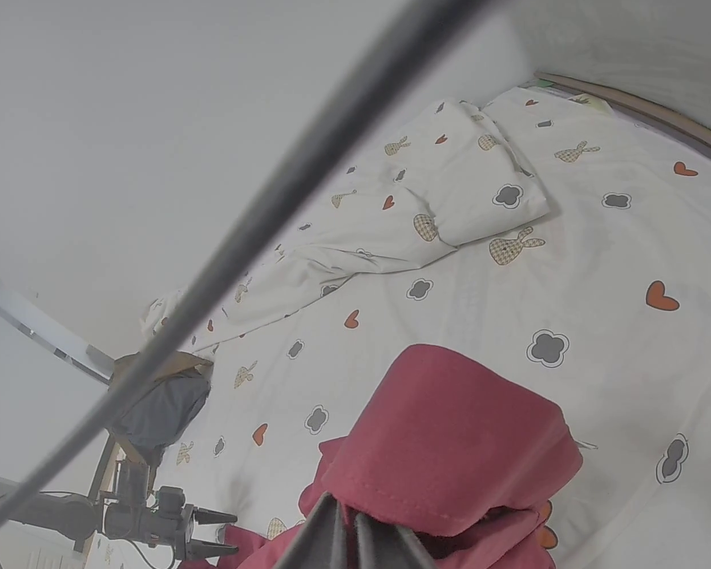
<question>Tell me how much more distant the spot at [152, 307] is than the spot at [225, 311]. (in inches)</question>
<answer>16.6 in</answer>
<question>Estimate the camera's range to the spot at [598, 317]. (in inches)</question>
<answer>10.7 in</answer>
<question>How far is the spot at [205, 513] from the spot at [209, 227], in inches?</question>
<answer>43.4 in</answer>
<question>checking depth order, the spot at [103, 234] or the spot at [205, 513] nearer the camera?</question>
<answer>the spot at [205, 513]</answer>
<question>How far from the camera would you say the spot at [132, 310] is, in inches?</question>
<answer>57.8 in</answer>
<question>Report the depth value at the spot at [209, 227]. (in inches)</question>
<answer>46.6 in</answer>
